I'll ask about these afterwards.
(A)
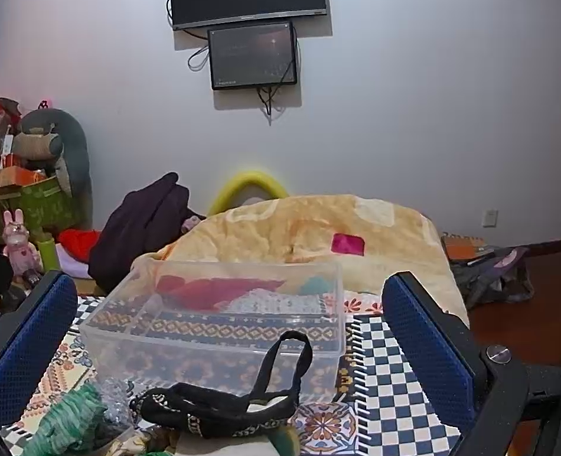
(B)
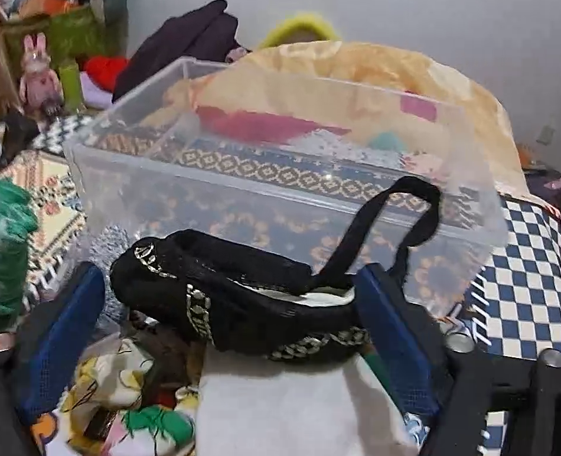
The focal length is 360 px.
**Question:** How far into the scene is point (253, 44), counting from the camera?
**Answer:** 59.4 inches.

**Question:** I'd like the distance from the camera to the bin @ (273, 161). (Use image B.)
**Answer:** 12.5 inches.

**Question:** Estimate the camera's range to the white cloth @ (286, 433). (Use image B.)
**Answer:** 4.3 inches.

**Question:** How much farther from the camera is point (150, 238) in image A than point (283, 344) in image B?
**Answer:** 34.3 inches.

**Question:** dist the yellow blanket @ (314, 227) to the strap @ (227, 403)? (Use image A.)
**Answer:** 29.1 inches.

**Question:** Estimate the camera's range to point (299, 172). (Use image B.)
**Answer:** 12.1 inches.

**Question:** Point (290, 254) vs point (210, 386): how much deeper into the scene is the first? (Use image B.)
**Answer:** 3.0 inches.

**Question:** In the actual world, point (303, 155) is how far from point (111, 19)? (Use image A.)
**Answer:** 48.0 inches.

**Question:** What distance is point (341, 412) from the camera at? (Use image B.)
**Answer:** 4.6 inches.

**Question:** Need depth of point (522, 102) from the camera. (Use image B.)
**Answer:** 53.9 inches.

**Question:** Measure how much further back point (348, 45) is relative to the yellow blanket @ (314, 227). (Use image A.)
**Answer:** 21.4 inches.

